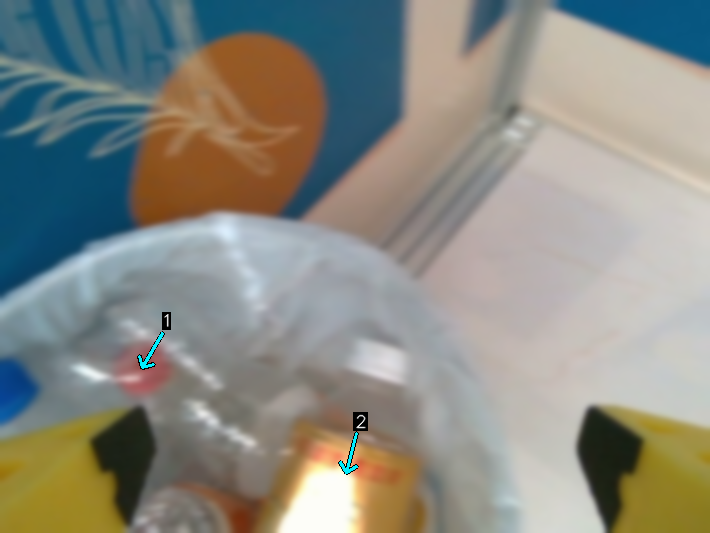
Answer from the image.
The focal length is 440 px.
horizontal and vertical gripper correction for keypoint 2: left 6 millimeters, down 87 millimeters
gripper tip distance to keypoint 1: 206 millimeters
